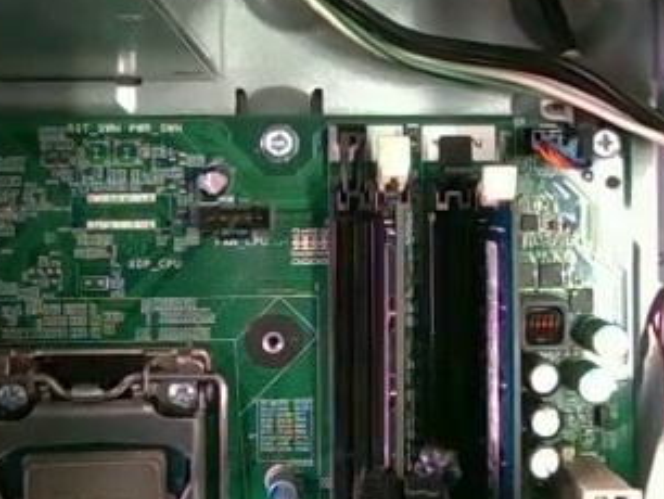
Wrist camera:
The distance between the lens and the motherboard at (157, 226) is 18.9 cm.
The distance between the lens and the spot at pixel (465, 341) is 18.0 cm.
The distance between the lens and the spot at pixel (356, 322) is 18.8 cm.
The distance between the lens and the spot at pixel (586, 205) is 19.2 cm.
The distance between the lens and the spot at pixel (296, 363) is 19.3 cm.
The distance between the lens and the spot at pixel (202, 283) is 19.0 cm.
